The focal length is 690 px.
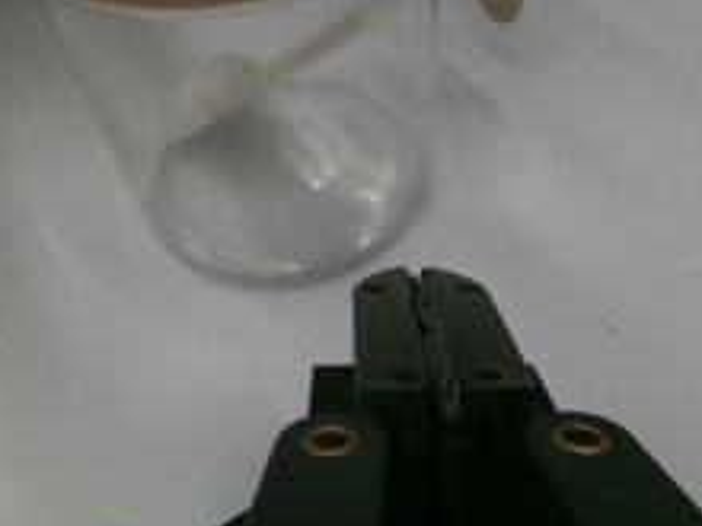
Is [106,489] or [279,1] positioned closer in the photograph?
[279,1]

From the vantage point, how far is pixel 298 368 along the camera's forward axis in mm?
155

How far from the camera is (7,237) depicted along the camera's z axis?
7.20 inches

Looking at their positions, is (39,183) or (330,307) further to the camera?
(39,183)

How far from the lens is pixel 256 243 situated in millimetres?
162

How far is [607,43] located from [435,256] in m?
0.096

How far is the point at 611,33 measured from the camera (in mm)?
213

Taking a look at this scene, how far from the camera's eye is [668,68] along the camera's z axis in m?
0.202

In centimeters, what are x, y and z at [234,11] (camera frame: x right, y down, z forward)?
(-1.8, -3.8, 10.6)

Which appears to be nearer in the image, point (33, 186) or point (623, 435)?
point (623, 435)

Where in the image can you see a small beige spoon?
(298,58)

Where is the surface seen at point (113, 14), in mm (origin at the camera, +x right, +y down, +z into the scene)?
(-37, -38, 107)

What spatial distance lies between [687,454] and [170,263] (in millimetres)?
125

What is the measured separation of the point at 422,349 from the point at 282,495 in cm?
3.1

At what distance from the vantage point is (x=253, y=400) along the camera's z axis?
151mm

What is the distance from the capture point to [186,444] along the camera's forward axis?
0.480 feet

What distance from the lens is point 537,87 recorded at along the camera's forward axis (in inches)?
7.92

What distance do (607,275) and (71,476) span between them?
0.418 ft
